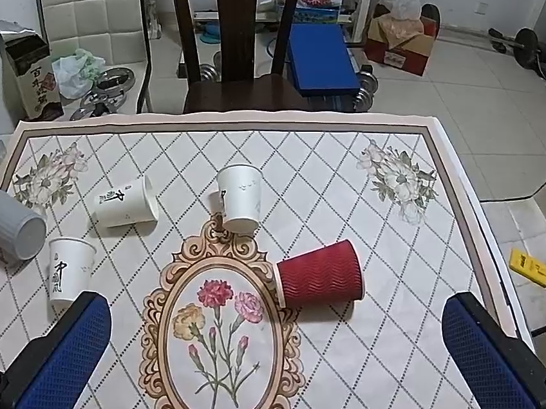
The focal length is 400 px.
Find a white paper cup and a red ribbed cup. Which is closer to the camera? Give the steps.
White paper cup: pixel (127, 204), depth ≈ 56.1 cm
Red ribbed cup: pixel (320, 277), depth ≈ 49.8 cm
Depths: 49.8 < 56.1
Closer: red ribbed cup
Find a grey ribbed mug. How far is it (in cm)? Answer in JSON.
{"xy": [13, 227], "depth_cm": 49.3}
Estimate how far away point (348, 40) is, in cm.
226.1
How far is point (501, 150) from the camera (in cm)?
187.7
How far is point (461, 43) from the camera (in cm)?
261.4
